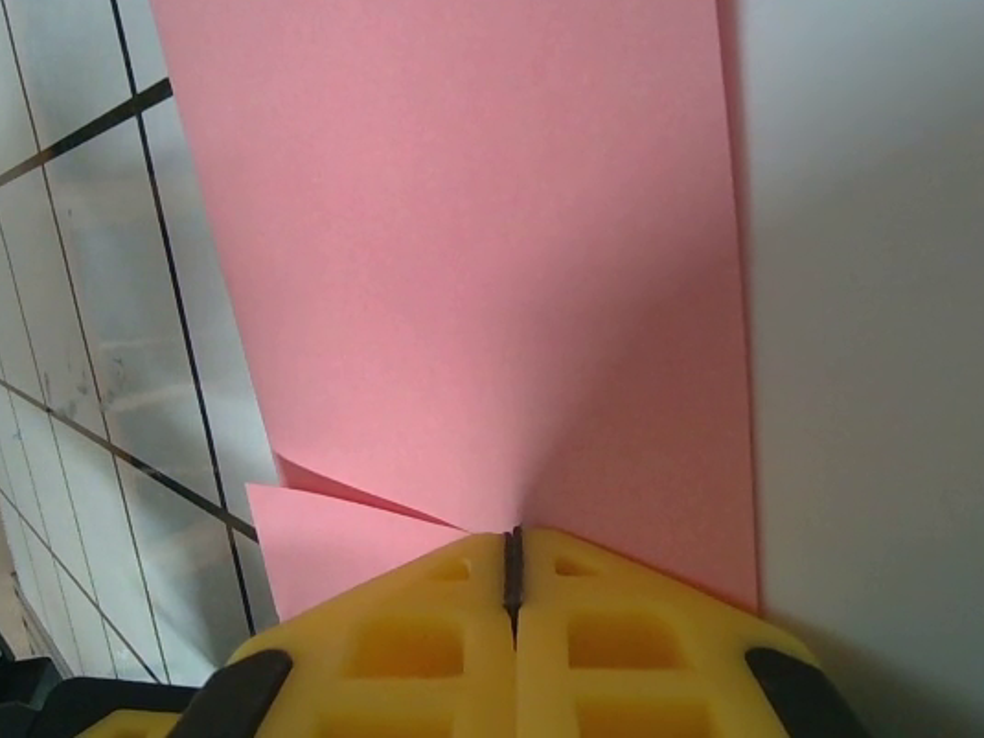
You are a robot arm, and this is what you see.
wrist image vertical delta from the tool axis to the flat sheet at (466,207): 4.3 cm up
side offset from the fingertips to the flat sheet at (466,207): 0.6 cm left
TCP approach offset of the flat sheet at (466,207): 1.7 cm
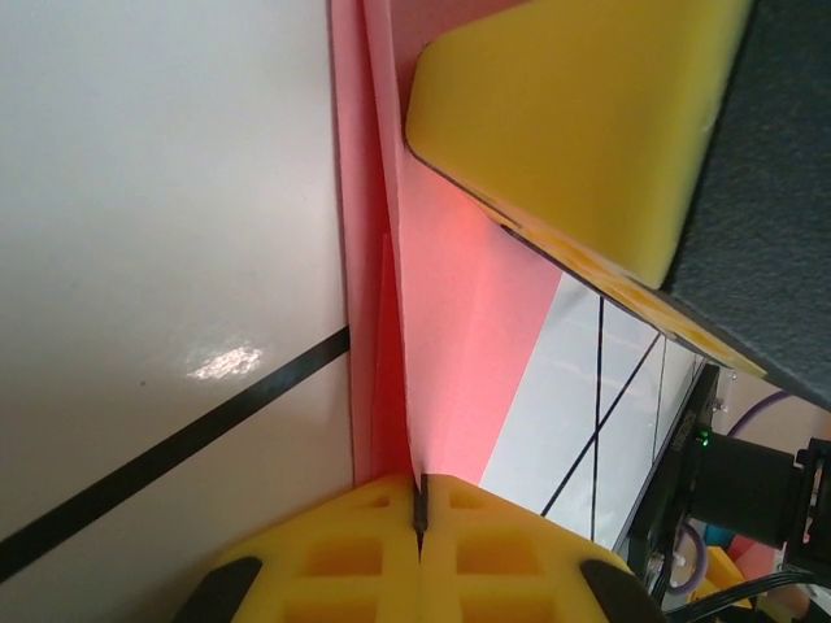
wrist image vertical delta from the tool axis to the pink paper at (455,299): 3.2 cm up
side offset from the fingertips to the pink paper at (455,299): 0.6 cm right
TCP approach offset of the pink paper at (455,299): 1.9 cm
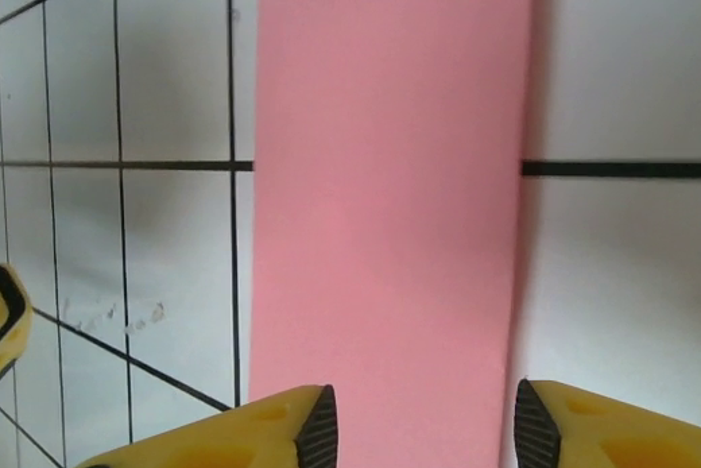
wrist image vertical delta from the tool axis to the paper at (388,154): 1.9 cm up
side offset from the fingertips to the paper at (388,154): 1.0 cm left
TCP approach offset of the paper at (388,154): 7.8 cm
